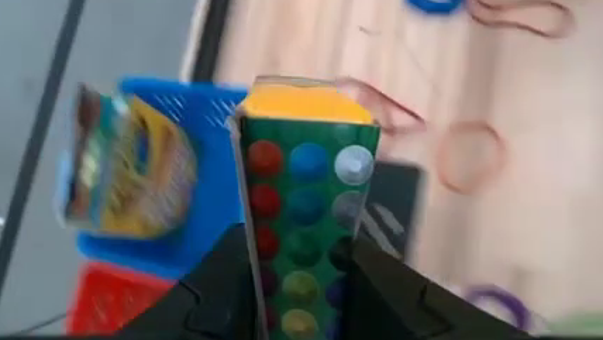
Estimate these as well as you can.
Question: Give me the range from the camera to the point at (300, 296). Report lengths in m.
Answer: 0.085 m from the camera.

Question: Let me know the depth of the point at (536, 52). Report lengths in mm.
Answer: Maybe 428 mm.

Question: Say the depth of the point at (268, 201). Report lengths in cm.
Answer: That's 7.8 cm.

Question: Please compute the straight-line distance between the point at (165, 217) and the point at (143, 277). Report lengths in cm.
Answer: That's roughly 4.3 cm.

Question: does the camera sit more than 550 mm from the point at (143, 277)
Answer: No.

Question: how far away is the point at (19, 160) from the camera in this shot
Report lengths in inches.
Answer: Its depth is about 60.6 in.

